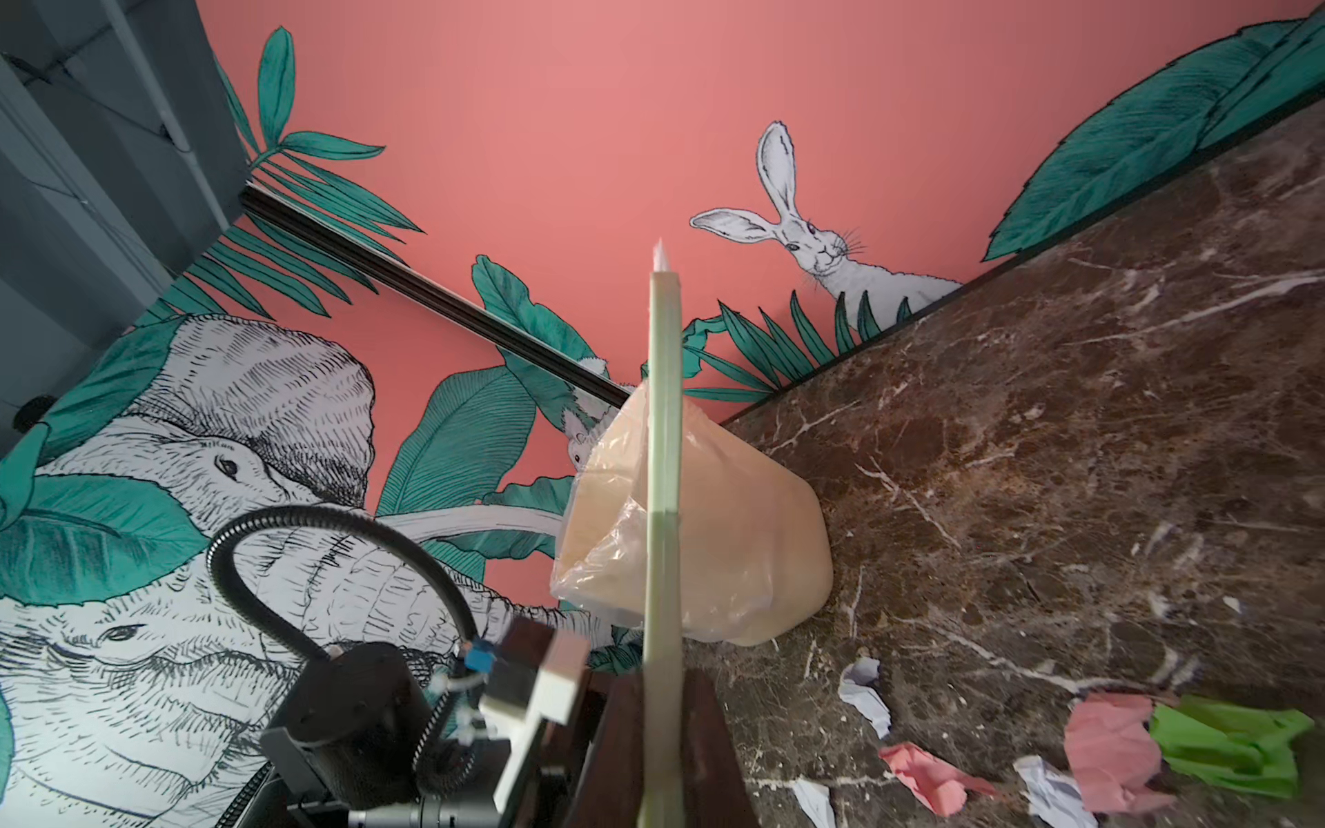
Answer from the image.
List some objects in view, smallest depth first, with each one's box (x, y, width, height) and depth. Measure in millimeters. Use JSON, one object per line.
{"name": "pink crumpled paper", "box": [1064, 693, 111, 121], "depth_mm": 263}
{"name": "white crumpled paper", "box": [1014, 756, 84, 72], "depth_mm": 283}
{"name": "pink crumpled paper", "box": [879, 742, 119, 74], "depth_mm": 340}
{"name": "white crumpled paper", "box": [838, 658, 53, 82], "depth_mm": 424}
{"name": "white crumpled paper", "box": [792, 778, 44, 50], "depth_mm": 433}

